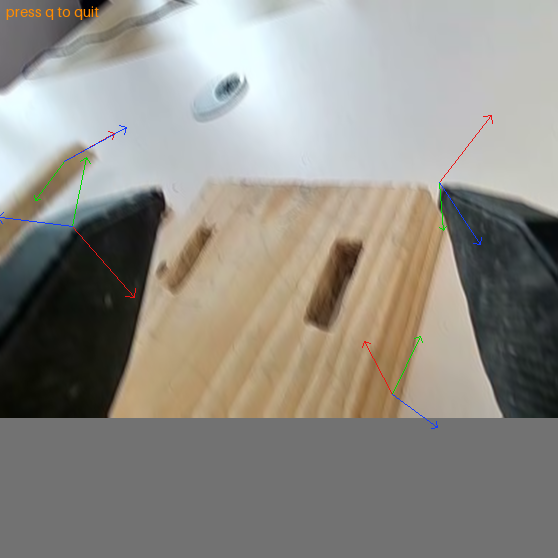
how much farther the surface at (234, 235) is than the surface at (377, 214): 38 mm
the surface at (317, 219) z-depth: 198 mm
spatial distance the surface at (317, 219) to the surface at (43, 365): 144 mm
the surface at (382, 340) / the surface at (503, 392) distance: 74 mm
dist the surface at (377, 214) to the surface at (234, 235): 75 mm
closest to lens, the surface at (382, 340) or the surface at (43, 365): the surface at (43, 365)
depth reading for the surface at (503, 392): 77 mm
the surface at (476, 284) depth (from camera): 87 mm
